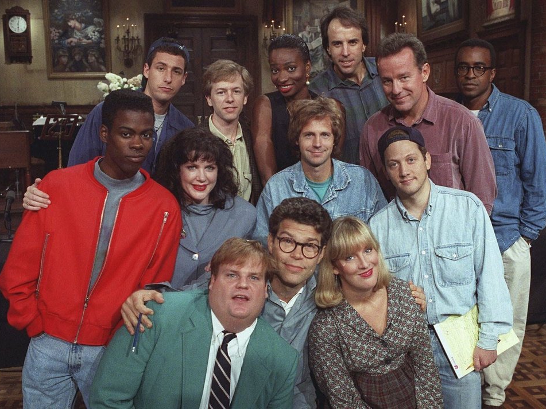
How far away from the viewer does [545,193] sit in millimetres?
2722

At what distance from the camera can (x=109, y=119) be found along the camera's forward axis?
6.72 feet

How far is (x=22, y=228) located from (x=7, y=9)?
915cm

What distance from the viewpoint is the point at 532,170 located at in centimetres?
275

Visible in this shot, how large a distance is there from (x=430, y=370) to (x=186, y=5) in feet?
30.3

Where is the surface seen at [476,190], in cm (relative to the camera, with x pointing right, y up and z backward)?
(90, 6, -246)

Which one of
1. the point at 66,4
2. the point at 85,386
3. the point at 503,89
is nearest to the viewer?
the point at 85,386

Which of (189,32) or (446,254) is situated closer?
(446,254)

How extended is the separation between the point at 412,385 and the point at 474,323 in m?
0.37

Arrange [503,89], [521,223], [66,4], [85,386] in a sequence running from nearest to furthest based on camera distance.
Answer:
1. [85,386]
2. [521,223]
3. [503,89]
4. [66,4]

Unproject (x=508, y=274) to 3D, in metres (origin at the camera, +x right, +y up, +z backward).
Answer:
(1.19, -0.35, -2.80)

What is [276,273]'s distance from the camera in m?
2.11

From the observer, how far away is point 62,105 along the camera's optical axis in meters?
8.98

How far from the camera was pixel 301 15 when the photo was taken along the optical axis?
10.1 meters

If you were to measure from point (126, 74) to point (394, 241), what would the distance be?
8705 millimetres

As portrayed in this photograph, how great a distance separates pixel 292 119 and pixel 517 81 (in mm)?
5583

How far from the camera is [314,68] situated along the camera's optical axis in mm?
9855

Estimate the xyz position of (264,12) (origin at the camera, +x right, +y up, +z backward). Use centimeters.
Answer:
(-15, 349, -1011)

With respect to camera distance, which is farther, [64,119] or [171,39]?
[64,119]

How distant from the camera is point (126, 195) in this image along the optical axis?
201 cm

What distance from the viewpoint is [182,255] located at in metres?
2.25

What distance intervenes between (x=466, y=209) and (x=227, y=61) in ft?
4.39

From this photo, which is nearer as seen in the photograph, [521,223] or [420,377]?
[420,377]
